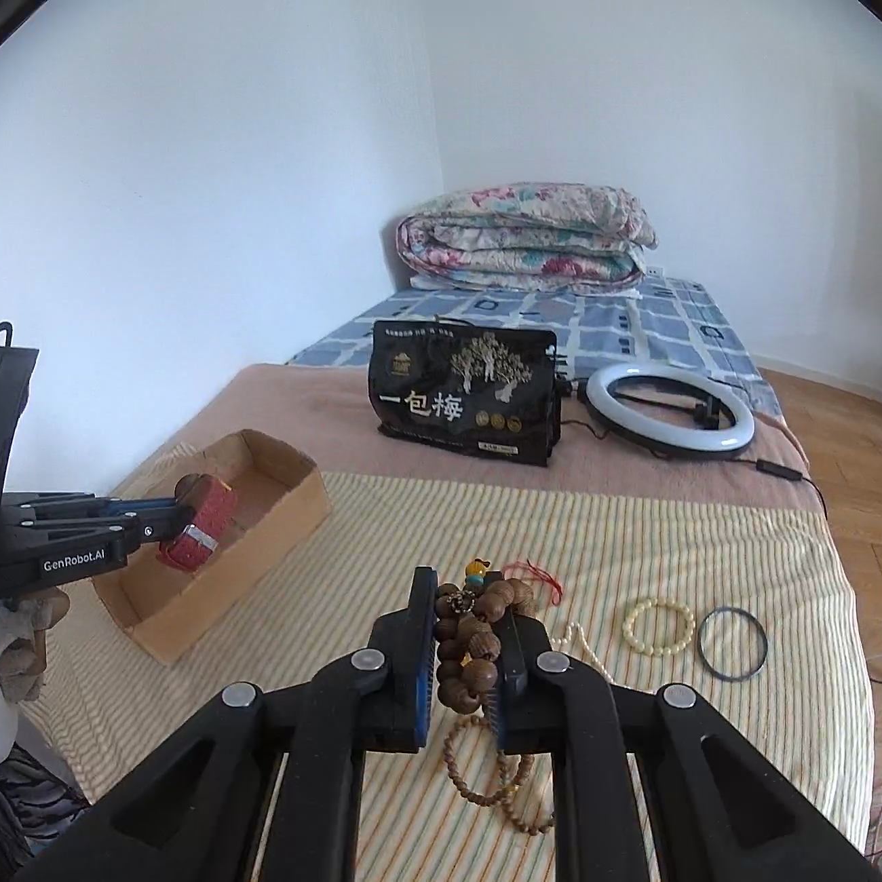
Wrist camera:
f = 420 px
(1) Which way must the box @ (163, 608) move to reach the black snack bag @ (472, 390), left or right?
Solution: right
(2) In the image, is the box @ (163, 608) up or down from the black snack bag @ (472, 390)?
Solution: down
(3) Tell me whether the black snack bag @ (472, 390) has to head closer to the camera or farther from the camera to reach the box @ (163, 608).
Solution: closer
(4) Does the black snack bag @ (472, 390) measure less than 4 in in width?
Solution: No
